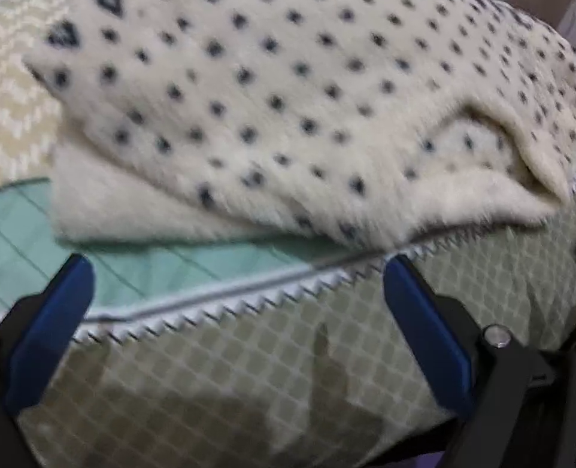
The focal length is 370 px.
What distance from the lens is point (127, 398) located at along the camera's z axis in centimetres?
15.0

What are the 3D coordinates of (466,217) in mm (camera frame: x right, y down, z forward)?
(104, -6, 199)

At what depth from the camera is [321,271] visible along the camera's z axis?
193 millimetres

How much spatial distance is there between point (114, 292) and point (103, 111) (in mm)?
90

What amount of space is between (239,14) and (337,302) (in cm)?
15.9

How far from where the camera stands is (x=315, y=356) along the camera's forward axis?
0.175 metres

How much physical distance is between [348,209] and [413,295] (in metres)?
0.072

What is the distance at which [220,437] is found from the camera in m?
0.154

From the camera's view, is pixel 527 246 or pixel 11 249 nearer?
pixel 11 249

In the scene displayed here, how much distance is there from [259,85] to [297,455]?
185 millimetres

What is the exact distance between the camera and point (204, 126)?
0.556 feet

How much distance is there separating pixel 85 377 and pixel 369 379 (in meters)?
0.136

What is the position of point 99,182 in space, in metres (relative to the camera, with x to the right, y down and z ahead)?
(-0.090, -0.023, 0.160)

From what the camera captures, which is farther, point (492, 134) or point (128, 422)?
point (492, 134)

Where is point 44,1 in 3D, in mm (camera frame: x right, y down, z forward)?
(-237, -222, 252)

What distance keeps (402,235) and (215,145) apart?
10.2 centimetres

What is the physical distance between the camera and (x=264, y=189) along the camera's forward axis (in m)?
0.169

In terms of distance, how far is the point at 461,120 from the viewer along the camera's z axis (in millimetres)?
211

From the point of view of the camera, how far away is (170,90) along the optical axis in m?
0.160

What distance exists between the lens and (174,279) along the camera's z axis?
180 mm

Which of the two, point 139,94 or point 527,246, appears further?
point 527,246
